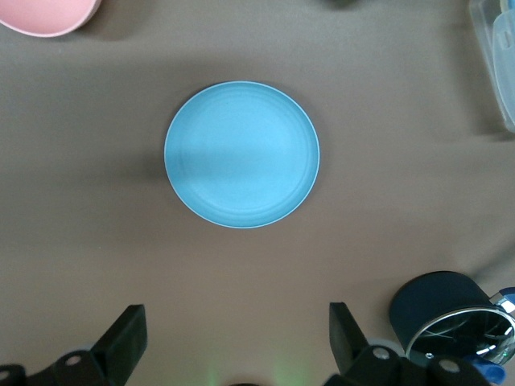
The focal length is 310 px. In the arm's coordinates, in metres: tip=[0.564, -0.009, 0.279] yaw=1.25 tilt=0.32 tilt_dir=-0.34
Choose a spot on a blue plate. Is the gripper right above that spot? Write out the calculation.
Blue plate: at (242, 152)
Going straight down, the gripper lands at: (249, 151)
Offset right in the picture ≈ -0.009 m
Offset up in the picture ≈ -0.001 m
Picture right, in the arm's axes = (cos(yaw), sin(yaw)) = (cos(1.25), sin(1.25)) = (0.315, 0.949)
Picture up, in the arm's axes = (-sin(yaw), cos(yaw)) = (-0.949, 0.315)
Move = offset right × picture right + offset up × picture up = -0.009 × (0.315, 0.949) + (-0.001) × (-0.949, 0.315) = (-0.002, -0.009) m
Goal = tip + move = (0.564, -0.009) + (-0.002, -0.009) = (0.562, -0.018) m
Length of the move = √((-0.002)² + (-0.009)²) = 0.009 m
Lined up (within 0.02 m)? 0.009 < 0.02, so yes
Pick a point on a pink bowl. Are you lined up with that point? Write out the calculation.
Pink bowl: at (36, 18)
Going straight down, the gripper lands at: (249, 151)
Offset right in the picture ≈ -0.221 m
Offset up in the picture ≈ 0.157 m
Picture right, in the arm's axes = (cos(yaw), sin(yaw)) = (cos(1.25), sin(1.25)) = (0.315, 0.949)
Picture up, in the arm's axes = (-sin(yaw), cos(yaw)) = (-0.949, 0.315)
Move = offset right × picture right + offset up × picture up = -0.221 × (0.315, 0.949) + 0.157 × (-0.949, 0.315) = (-0.219, -0.160) m
Goal = tip + move = (0.564, -0.009) + (-0.219, -0.160) = (0.345, -0.169) m
Length of the move = √((-0.219)² + (-0.160)²) = 0.271 m
Lined up (within 0.02 m)? 0.271 ≥ 0.02, so no
